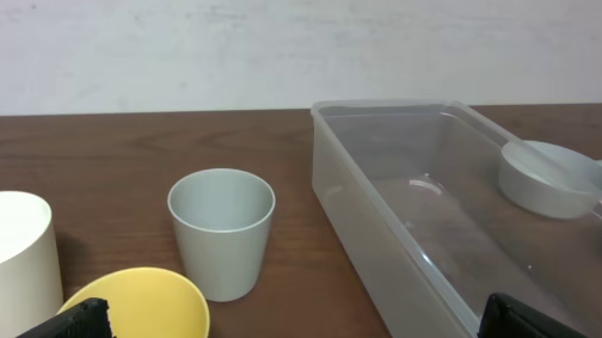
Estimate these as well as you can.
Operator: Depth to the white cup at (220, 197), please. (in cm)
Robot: About 31.9 cm.
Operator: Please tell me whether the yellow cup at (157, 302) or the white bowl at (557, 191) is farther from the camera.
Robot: Probably the white bowl.
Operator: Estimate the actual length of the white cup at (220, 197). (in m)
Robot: 0.102 m, roughly.
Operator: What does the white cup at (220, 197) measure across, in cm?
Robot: Around 6.6 cm across.
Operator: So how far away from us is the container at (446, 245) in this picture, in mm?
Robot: I'd estimate 382 mm.
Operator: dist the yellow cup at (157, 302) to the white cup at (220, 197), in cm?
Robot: approx 11.0 cm
